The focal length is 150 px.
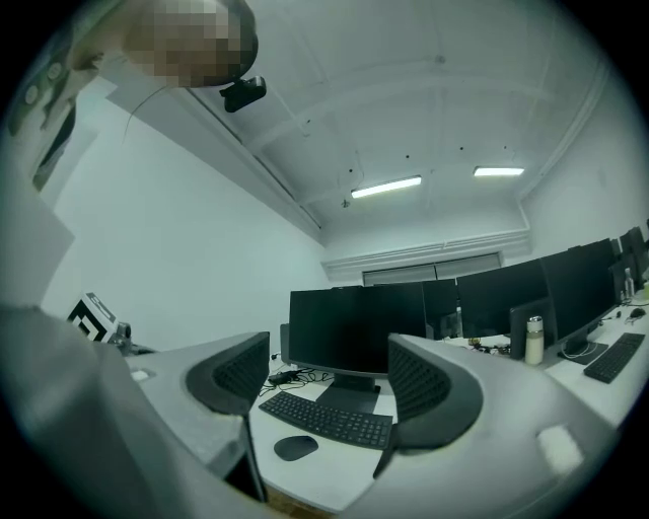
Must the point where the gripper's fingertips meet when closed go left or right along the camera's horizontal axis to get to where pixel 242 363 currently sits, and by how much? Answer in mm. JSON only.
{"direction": "left", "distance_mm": 32}

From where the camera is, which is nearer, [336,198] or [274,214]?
[274,214]

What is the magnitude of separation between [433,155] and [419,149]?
0.335 metres

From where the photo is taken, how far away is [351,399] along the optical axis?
43.3 cm

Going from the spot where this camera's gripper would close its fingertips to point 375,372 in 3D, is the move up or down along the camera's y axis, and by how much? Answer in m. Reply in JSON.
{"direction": "down", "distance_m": 0.331}

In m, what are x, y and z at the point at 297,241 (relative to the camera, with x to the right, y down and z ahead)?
(-0.492, -0.296, 2.739)

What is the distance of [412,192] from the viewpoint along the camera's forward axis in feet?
9.678

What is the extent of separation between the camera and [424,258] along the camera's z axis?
3.088 meters

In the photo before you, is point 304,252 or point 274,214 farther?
point 304,252

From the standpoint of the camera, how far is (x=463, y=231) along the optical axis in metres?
2.648

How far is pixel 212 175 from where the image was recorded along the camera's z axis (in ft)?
4.211

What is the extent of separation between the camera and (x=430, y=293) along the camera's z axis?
79.2cm

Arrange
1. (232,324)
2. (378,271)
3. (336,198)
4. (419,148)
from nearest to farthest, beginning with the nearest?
(232,324) < (419,148) < (336,198) < (378,271)

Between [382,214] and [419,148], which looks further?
[382,214]

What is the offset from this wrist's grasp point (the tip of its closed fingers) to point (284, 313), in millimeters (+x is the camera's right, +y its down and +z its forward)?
(-554, 722, 1919)

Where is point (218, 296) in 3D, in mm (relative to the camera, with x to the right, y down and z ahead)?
(-962, 349, 1207)

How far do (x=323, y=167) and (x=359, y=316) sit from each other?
2.835 m

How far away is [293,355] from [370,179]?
316.9 centimetres

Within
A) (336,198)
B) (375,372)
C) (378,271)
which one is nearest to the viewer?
(375,372)

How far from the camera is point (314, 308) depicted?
23.55 inches

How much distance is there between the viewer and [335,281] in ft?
12.816

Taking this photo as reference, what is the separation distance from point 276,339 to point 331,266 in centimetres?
235.7

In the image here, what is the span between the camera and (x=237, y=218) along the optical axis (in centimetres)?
157.3

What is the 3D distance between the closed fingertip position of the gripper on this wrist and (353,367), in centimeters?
50.1

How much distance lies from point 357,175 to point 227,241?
100.74 inches

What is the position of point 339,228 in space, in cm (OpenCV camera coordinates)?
(38.1, -78.3, 400.5)

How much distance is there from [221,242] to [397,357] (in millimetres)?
1659
